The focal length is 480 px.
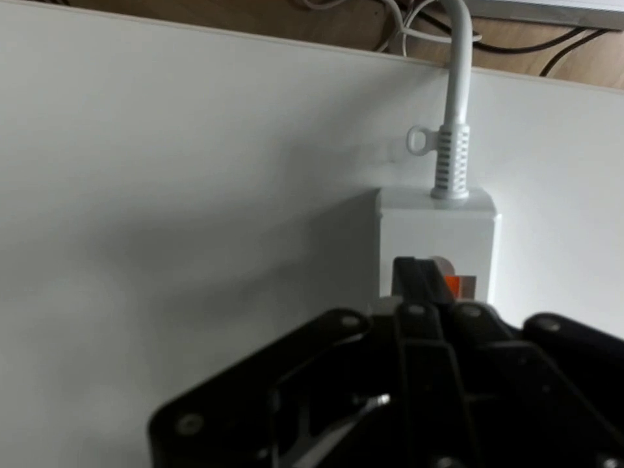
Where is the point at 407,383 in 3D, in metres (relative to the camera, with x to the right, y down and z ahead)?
(0.018, 0.028, 0.090)

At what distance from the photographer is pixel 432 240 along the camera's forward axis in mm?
190

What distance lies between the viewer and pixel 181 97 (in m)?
0.230

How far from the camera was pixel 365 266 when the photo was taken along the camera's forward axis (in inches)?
9.53

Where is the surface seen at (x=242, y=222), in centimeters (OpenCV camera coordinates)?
(-3.6, -0.6, 24.7)

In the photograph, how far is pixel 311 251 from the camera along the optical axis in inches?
9.64

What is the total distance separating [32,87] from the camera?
24.2 centimetres

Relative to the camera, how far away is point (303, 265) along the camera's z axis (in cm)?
24.8

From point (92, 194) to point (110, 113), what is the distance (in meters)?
0.046

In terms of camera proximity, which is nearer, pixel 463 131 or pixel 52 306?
pixel 463 131

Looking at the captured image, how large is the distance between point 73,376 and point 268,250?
158mm

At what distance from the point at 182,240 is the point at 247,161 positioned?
5.8 centimetres

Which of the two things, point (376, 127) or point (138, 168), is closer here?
point (376, 127)

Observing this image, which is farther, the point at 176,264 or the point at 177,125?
the point at 176,264

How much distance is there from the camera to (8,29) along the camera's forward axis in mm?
233

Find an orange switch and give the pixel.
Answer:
(453,287)

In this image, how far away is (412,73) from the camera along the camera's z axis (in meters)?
0.207

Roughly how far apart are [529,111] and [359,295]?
11.8 cm
